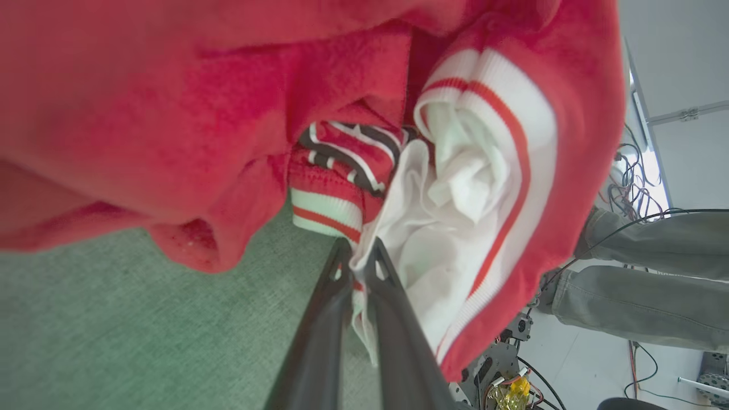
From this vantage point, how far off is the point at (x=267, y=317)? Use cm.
10.9 centimetres, roughly.
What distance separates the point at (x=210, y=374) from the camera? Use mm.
Roughly 99 millimetres from the viewpoint.
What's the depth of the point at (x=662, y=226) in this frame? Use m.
That's 0.650 metres.
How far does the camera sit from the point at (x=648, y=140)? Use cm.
The point at (x=648, y=140) sits about 117.0 centimetres away.
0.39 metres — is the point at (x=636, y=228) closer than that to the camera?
nope
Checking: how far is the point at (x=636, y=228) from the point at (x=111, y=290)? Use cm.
Estimated: 99.5 centimetres.
